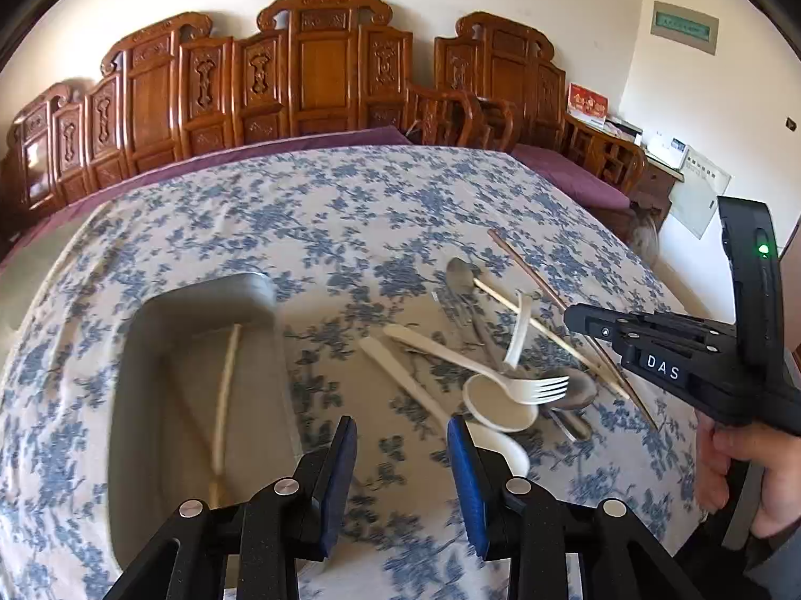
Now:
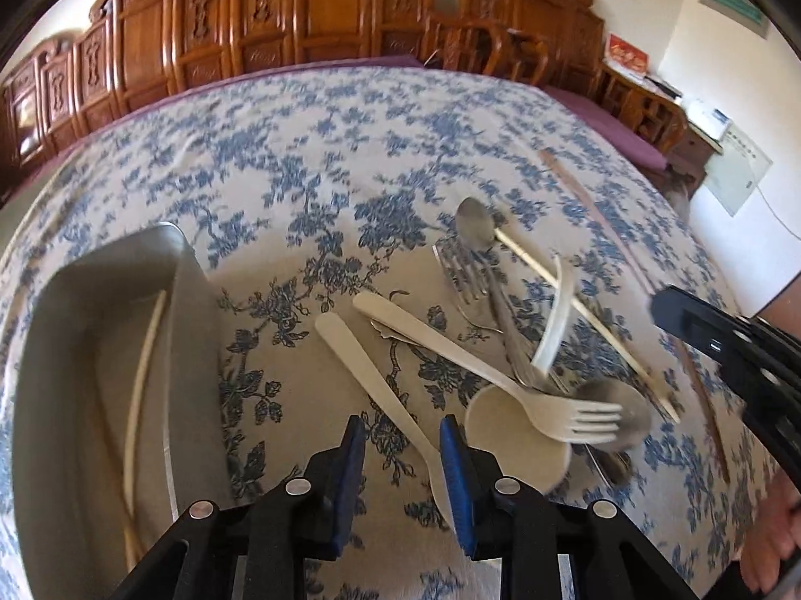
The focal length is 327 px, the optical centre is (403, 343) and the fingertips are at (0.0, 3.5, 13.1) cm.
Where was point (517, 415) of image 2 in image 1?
[498, 390]
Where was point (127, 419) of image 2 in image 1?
[215, 414]
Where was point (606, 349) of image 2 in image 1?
[561, 352]
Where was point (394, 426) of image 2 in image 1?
[419, 404]
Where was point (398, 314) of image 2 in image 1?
[415, 336]
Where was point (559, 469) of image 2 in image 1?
[528, 420]
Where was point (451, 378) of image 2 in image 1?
[452, 374]
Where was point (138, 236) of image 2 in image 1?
[226, 281]
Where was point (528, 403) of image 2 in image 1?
[505, 383]
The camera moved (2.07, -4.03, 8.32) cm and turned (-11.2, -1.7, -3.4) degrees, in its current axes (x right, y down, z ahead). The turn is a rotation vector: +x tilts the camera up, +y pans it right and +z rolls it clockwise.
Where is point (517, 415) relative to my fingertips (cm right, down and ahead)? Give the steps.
Same point in image 1: (498, 390)
Lens distortion: small
Corrected for the turn = (498, 390) rotated by (11.2, 1.7, 3.4) degrees = (507, 332)
Shift in y = 332 - 415 = -83 px
Pixels from centre = 332 - 343 = -11 px
Depth = (focal length * move down - pixels from centre * move ahead) / shift = (327 * (-4.03) - (-11) * 8.32) / (-83) = (-1317.81 - (-91.52)) / (-83) = -1226.29 / (-83) = 14.8 cm
Right of the camera ~ 5.5 cm
Down from the camera ~ 3.4 cm
From the fingertips = (right, down, depth) - fingertips = (5.5, 3.4, 14.8) - (0.0, 3.5, 13.1) = (5.5, -0.1, 1.7) cm
Between the fingers? no
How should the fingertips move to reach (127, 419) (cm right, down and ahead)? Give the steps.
Same point in image 1: (215, 414)
Lens distortion: too large to triangulate
Depth by eye ~ 12.9 cm
Right of the camera ~ -15.3 cm
Down from the camera ~ 4.2 cm
From the fingertips = (right, down, depth) - fingertips = (-15.3, 4.2, 12.9) - (0.0, 3.5, 13.1) = (-15.3, 0.7, -0.2) cm
Between the fingers? no
